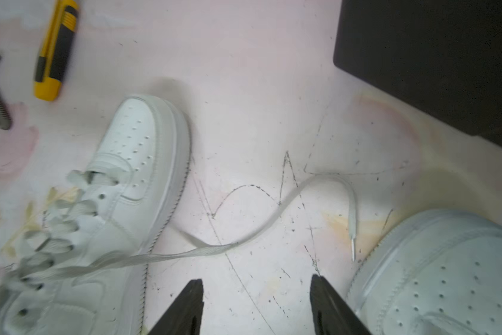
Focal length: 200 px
Measure how far the yellow utility knife is from the gripper's fingertips. Tell me briefly.

Around 15.2 inches to the yellow utility knife.

